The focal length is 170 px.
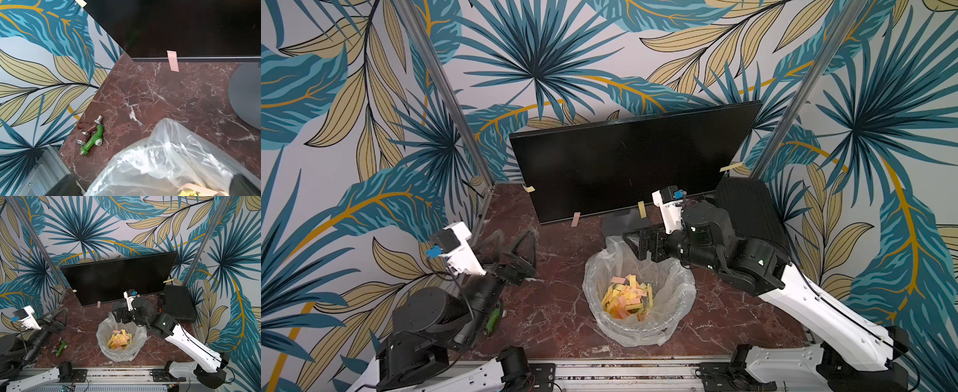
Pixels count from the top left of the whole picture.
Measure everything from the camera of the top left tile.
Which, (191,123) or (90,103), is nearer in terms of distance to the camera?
(191,123)

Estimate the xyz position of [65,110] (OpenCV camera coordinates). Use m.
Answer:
(-0.261, 0.042, 0.758)

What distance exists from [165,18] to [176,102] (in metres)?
0.301

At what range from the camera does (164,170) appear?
20.5 cm

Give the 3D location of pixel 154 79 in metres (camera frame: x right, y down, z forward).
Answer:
(0.088, -0.062, 0.610)

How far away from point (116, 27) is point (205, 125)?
0.319 m

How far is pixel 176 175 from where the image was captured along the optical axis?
213 mm

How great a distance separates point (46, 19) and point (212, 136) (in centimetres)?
61.5

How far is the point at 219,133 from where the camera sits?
42.0cm

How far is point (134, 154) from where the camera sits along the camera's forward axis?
8.51 inches

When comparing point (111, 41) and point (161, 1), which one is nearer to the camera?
point (161, 1)

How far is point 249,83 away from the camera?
0.411 meters

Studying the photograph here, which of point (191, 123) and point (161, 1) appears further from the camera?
point (191, 123)

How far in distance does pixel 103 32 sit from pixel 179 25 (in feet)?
1.794

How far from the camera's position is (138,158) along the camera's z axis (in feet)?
0.697

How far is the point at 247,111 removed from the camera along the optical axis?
39.2 centimetres

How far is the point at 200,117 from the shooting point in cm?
46.4
